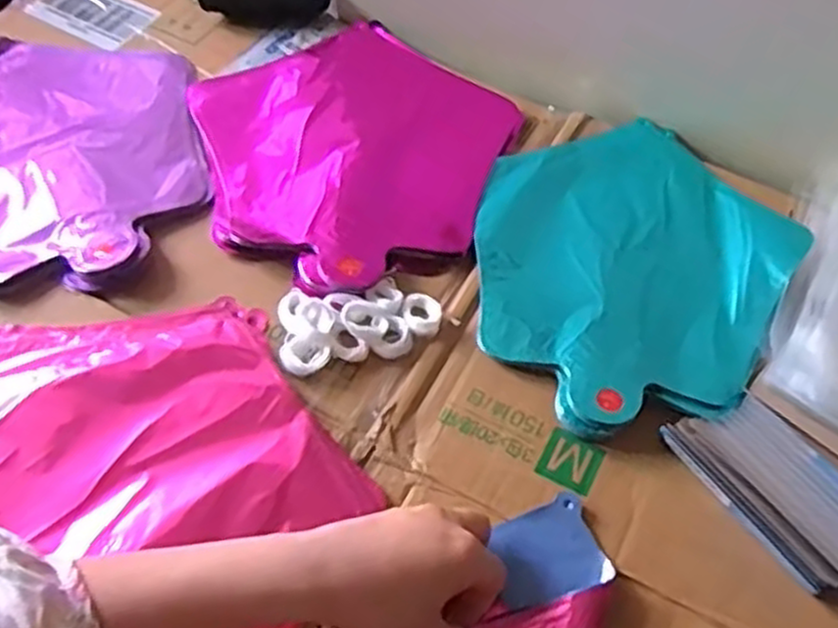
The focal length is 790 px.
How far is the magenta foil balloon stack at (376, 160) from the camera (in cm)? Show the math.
Endpoints: (190, 113), (523, 115)
Physical span ≈ 24.5 cm
Span in pixels = √((523 − 190)² + (115 − 113)²) = 333 px
Distance = focal length × physical span / span in pixels = 790 × 24.5 / 333 = 58.1 cm
